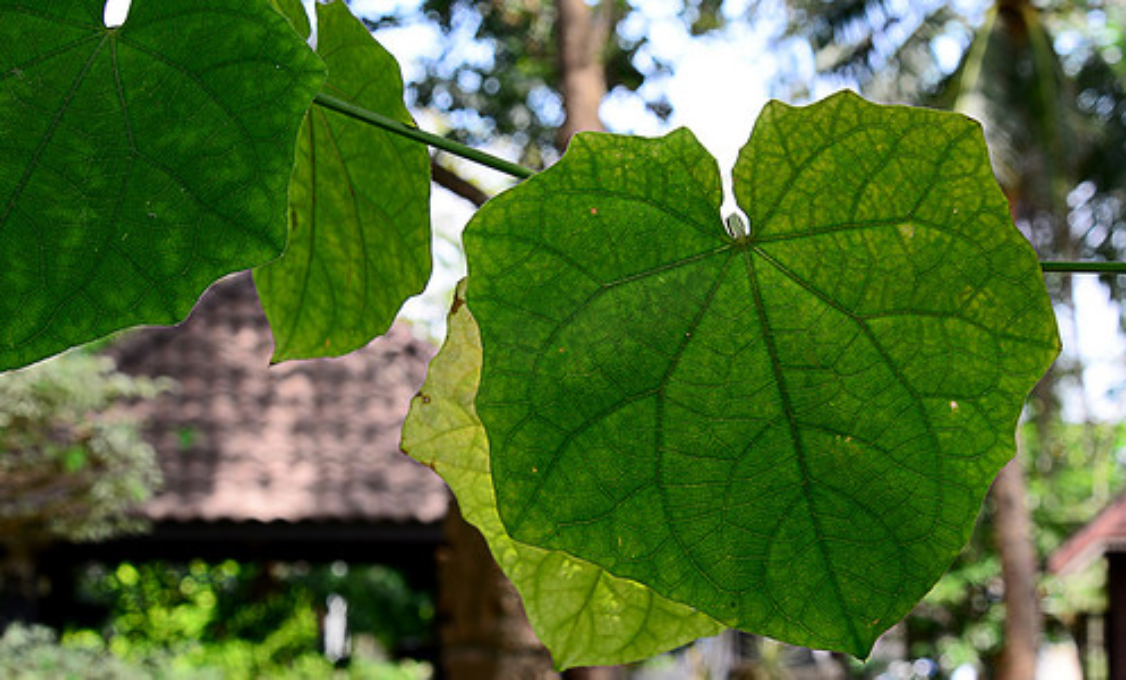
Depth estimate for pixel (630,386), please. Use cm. 35.6 cm
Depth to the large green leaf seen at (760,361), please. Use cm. 36.2 cm
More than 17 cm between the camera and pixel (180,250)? yep
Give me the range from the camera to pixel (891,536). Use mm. 353 mm
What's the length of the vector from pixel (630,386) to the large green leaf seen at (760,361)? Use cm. 2.8 cm
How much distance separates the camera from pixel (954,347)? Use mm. 362 mm
